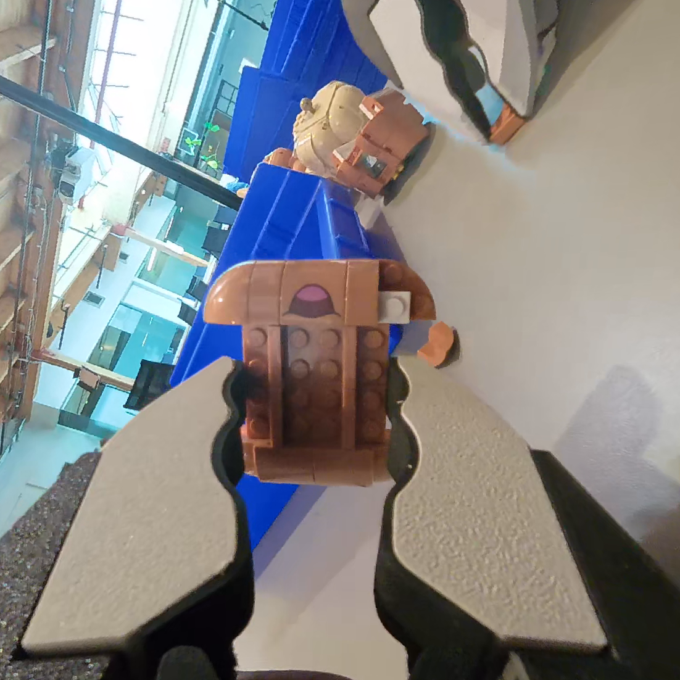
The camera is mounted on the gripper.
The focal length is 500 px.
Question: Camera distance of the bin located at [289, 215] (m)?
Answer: It's 0.441 m away.

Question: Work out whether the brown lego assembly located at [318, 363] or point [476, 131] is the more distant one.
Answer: Point [476, 131].

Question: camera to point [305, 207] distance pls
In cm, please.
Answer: Maybe 43.9 cm.

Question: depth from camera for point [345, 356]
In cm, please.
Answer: Roughly 12.4 cm from the viewpoint.

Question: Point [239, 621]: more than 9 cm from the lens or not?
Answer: no

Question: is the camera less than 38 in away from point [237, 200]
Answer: no

